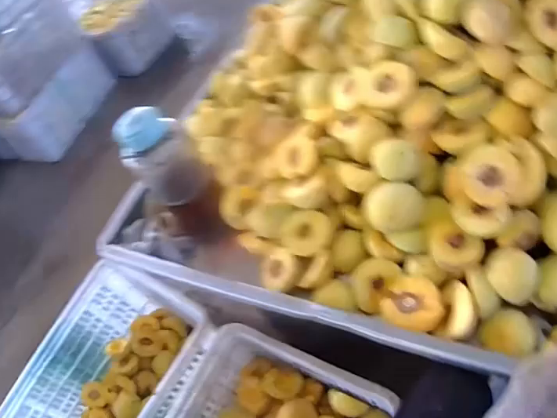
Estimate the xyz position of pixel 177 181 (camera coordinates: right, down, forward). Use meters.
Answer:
(-0.148, -0.041, 0.699)

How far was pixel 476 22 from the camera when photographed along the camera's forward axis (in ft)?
1.829

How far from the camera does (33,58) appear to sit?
1830mm

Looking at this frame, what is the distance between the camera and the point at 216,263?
0.786 metres

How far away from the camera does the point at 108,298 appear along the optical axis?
108.2cm

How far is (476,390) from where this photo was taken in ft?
1.518

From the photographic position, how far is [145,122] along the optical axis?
654 millimetres

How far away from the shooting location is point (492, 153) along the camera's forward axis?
1.707ft

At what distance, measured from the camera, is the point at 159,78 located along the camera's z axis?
2082 mm

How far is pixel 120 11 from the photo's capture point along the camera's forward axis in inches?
80.65
